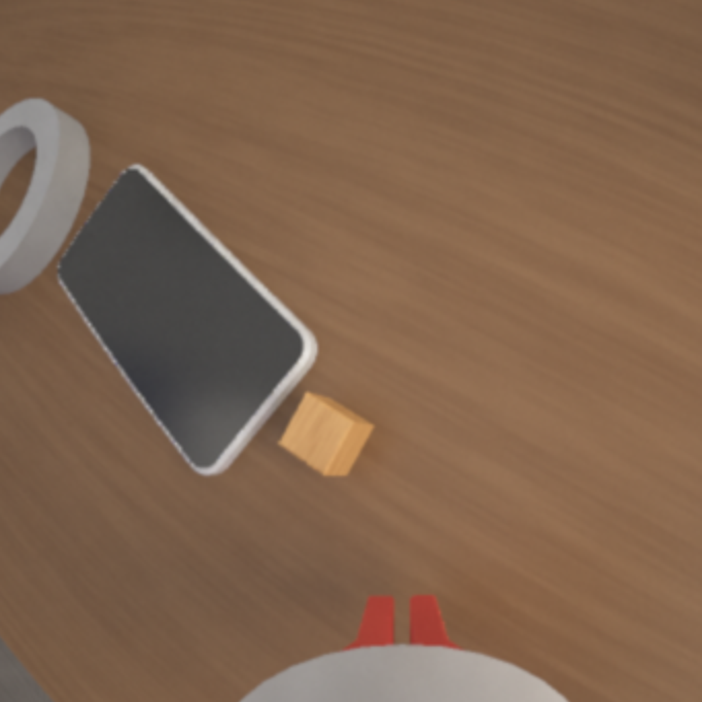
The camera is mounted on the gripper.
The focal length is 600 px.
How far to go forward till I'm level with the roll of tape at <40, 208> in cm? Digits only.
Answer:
10.0
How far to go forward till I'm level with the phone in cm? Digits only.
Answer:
7.1
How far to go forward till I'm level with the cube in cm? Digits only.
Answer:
2.7
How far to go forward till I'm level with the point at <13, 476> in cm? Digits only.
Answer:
9.6
